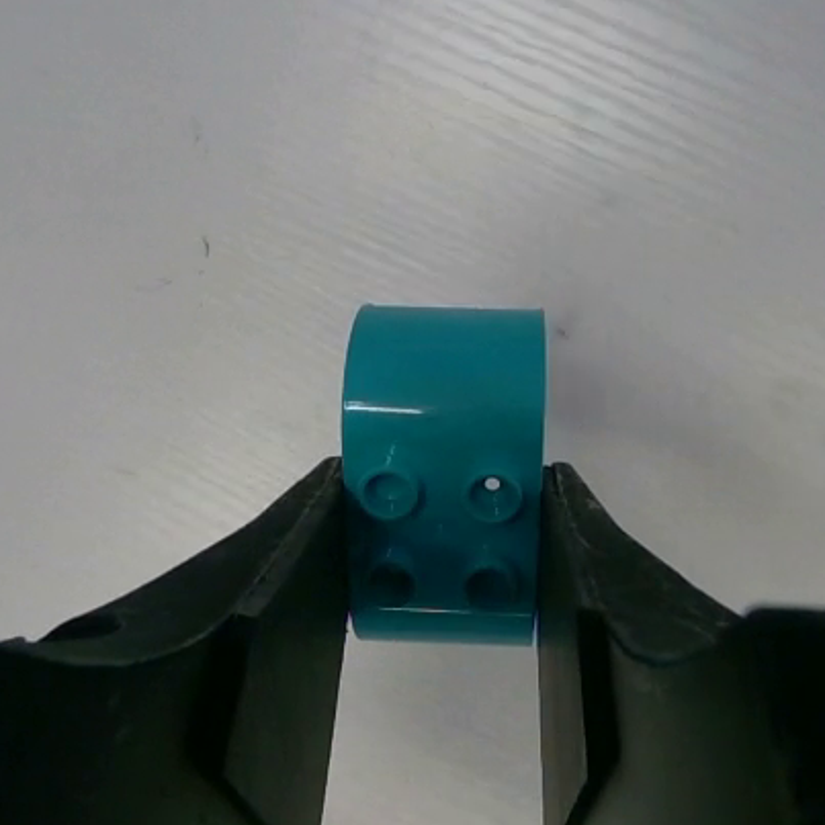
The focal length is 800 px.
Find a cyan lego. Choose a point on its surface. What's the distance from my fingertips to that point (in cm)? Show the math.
Where the fingertips would meet: pixel (436, 480), depth ≈ 14.9 cm
Cyan lego: pixel (445, 385), depth ≈ 12.1 cm
Forward = object depth - fingertip depth = 12.1 - 14.9 = -2.8 cm
Right of the fingertips ≈ 0.2 cm
Down from the fingertips ≈ -1.7 cm
Total distance = sqrt(forward^2 + right^2 + down^2) = sqrt((-2.8)^2 + 0.2^2 + (-1.7)^2) = 3.3 cm
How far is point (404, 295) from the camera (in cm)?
21.1
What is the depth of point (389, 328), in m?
0.13
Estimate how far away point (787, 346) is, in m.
0.20
